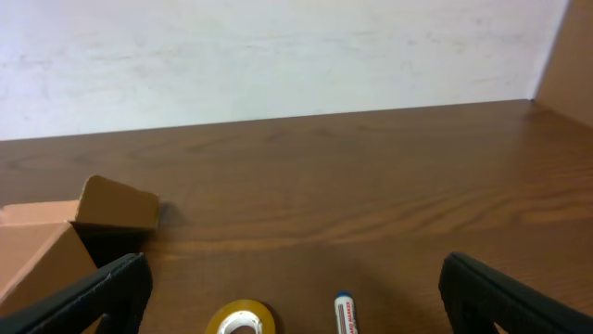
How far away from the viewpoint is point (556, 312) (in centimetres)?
5.7

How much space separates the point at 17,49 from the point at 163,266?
488 millimetres

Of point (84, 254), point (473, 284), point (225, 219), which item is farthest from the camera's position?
point (225, 219)

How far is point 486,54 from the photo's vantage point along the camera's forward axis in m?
0.58

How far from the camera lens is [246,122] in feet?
1.96

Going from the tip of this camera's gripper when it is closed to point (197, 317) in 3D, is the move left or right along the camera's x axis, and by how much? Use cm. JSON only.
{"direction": "left", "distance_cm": 8.2}

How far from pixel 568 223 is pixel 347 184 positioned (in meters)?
0.24

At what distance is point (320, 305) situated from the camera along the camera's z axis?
25.9 cm

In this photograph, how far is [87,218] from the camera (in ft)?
0.78

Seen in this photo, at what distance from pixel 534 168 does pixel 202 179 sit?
471 millimetres

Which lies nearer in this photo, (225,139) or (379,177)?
(379,177)

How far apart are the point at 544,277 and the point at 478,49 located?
1.521 feet

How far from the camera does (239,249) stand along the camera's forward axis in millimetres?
319

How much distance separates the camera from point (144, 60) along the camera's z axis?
52.1 cm

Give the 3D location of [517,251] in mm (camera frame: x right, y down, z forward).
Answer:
(224, 86, 297)

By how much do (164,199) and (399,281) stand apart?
0.990 ft

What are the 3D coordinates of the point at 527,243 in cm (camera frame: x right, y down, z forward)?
(24.0, 8.0, 30.5)

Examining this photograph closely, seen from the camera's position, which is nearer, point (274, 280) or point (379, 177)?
point (274, 280)

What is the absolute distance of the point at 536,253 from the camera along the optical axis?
0.29 m

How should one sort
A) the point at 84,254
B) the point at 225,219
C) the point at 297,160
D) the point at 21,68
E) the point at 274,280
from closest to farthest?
the point at 84,254 < the point at 274,280 < the point at 225,219 < the point at 297,160 < the point at 21,68

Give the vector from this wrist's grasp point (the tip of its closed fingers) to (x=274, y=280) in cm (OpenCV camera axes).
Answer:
(-1.8, 7.4, 18.9)

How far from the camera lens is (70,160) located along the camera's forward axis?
0.50 meters

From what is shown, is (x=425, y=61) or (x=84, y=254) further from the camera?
(x=425, y=61)

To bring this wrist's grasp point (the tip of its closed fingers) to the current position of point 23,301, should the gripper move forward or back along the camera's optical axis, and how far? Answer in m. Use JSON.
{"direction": "forward", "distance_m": 0.084}

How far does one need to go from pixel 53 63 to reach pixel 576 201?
80.3 cm

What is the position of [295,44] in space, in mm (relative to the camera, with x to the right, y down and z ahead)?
(2, -213, 531)

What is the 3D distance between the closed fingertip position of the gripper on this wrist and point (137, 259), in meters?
0.05
